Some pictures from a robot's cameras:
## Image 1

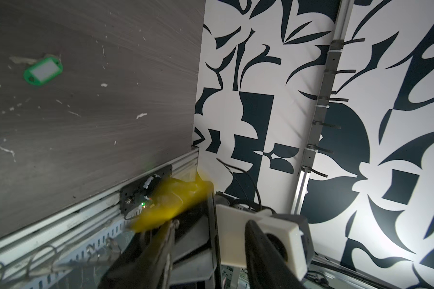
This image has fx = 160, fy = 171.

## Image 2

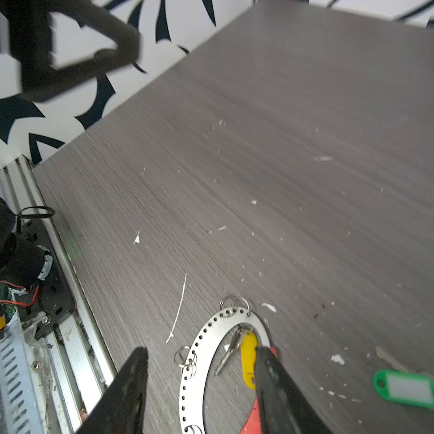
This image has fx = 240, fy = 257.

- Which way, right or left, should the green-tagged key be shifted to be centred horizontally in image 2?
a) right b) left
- b
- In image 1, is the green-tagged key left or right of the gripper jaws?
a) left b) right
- a
